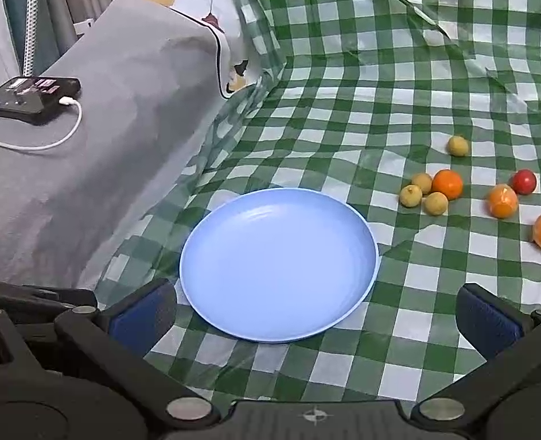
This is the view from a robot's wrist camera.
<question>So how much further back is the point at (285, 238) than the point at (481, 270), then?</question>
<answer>6.6 cm</answer>
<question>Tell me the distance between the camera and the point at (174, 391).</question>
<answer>6.6 cm</answer>
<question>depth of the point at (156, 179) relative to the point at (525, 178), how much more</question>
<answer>11.8 cm</answer>
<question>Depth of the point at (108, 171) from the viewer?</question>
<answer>47.5 cm</answer>
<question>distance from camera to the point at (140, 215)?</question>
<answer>52.5 cm</answer>
